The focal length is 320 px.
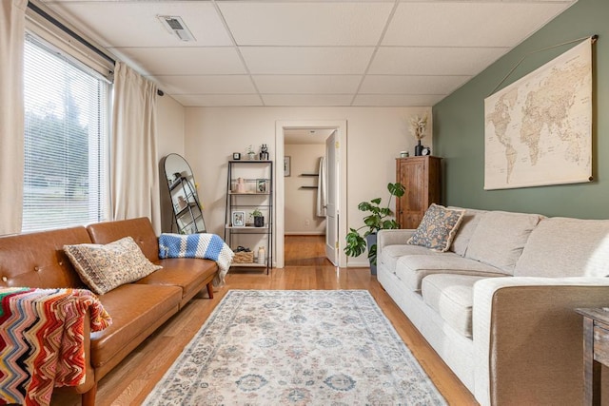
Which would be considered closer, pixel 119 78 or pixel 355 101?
pixel 119 78

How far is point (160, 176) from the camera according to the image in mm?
4035

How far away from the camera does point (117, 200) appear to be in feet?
9.50

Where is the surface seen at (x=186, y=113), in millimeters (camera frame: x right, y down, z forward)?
(-1708, -1290, 4574)

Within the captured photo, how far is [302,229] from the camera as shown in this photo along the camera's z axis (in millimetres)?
8141

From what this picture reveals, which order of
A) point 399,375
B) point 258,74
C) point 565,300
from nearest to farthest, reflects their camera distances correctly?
point 565,300
point 399,375
point 258,74

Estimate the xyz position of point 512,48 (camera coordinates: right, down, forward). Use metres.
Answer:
(1.79, -1.33, 2.72)

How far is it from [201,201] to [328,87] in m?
2.38

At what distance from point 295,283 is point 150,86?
2736 millimetres

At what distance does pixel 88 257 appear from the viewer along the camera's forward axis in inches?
79.7

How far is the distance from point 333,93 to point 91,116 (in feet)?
8.45

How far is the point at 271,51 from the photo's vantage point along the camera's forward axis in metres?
2.81

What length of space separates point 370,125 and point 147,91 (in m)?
2.85

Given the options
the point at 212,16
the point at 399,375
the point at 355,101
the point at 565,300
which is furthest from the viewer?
the point at 355,101

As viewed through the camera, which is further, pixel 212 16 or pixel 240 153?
pixel 240 153

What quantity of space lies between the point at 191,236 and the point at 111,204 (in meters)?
0.77

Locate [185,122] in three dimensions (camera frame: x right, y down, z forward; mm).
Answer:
(-1720, -1165, 4570)

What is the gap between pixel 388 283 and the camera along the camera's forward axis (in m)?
3.16

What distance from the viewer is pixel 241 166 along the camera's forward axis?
458cm

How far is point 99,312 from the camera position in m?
1.42

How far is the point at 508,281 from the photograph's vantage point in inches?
55.3

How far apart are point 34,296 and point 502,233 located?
2.81m

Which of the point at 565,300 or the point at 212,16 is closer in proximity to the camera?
the point at 565,300
